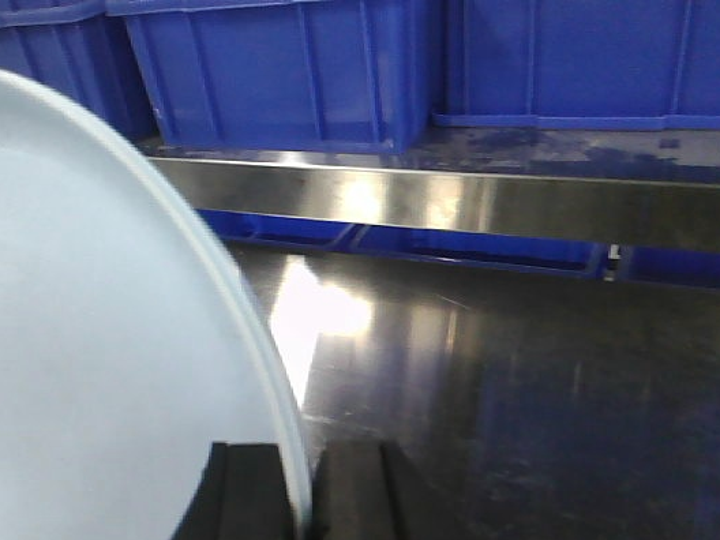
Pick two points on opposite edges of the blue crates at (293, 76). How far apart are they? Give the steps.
Physical size: about 32.0 cm
Endpoints: (142, 76), (431, 76)
Size in pixels = 431 - 142 = 289 px
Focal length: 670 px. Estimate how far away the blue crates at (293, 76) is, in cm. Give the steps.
Depth = focal length * physical size / size in pixels = 670 * 32.0 / 289 = 74.2 cm
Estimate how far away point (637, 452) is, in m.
0.433
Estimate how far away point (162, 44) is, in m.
0.737
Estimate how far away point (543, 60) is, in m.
0.679
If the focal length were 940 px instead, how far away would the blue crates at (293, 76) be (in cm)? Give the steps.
Depth = focal length * physical size / size in pixels = 940 * 32.0 / 289 = 104.1 cm
